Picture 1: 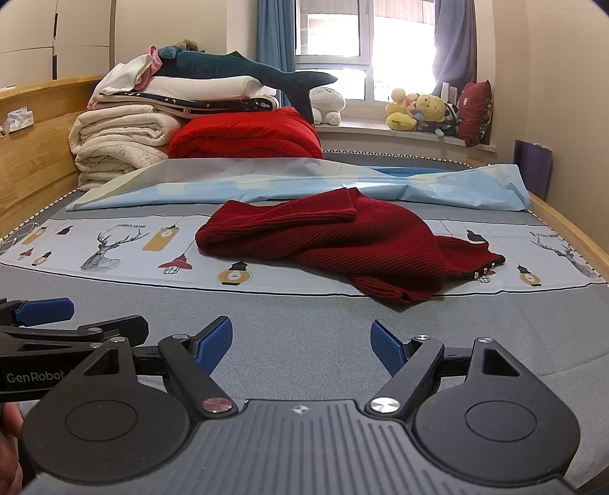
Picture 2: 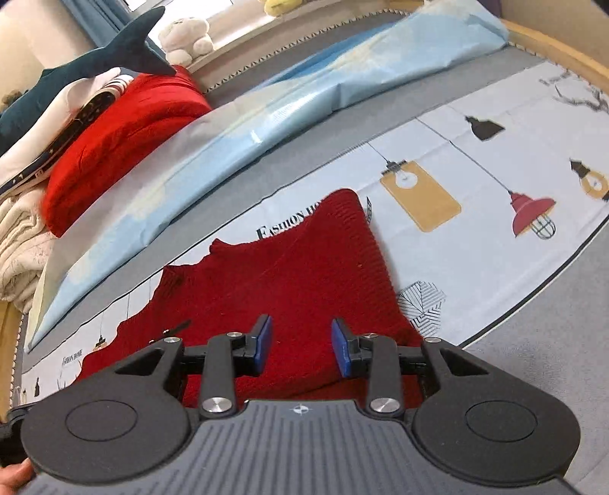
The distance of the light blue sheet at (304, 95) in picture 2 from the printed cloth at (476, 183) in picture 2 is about 408 millimeters.
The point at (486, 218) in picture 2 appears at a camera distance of 276 millimeters.
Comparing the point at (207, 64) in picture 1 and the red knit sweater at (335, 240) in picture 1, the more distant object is the point at (207, 64) in picture 1.
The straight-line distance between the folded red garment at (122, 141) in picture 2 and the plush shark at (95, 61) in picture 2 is 364 millimeters.
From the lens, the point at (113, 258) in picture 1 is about 572 millimeters away.
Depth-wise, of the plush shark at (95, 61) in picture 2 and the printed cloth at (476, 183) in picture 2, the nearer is the printed cloth.
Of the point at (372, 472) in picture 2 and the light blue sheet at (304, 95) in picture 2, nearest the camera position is the point at (372, 472) in picture 2.
